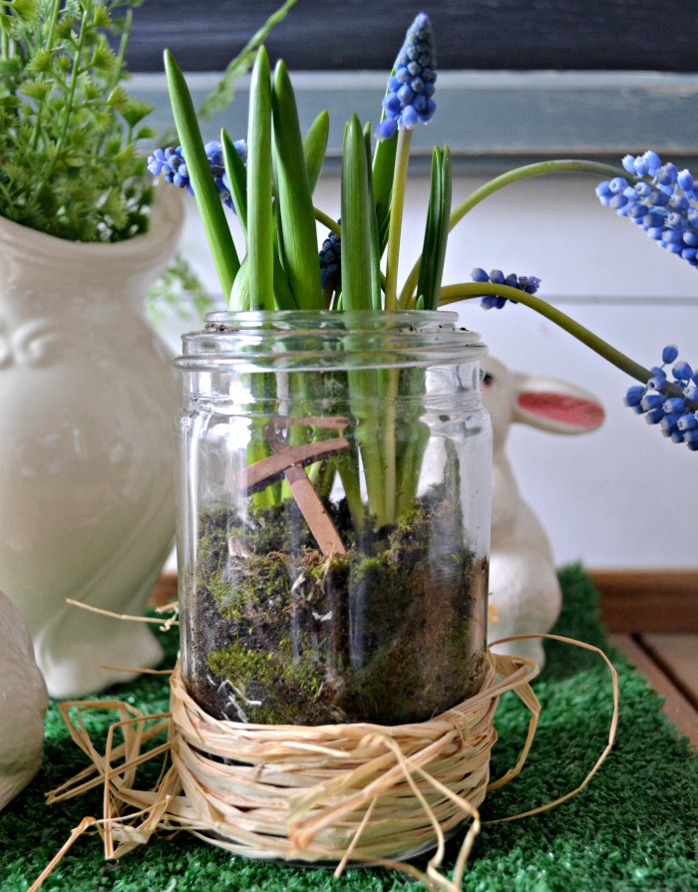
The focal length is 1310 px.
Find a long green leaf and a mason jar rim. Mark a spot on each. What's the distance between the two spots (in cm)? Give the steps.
Long green leaf: pixel (259, 188), depth ≈ 36.1 cm
Mason jar rim: pixel (327, 340), depth ≈ 36.1 cm
Difference in the image plane ≈ 4.6 cm
Depth difference = 36.1 − 36.1 = 0.0 cm
Straight-line distance = √(difference in the image plane² + depth difference²) = √(4.6² + 0.0²) = 4.6 cm
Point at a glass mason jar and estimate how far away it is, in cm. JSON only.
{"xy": [331, 517], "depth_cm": 37.3}
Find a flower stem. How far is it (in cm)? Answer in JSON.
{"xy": [502, 184], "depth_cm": 38.6}
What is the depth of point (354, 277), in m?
0.368
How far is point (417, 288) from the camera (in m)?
0.395
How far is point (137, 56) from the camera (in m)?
0.633
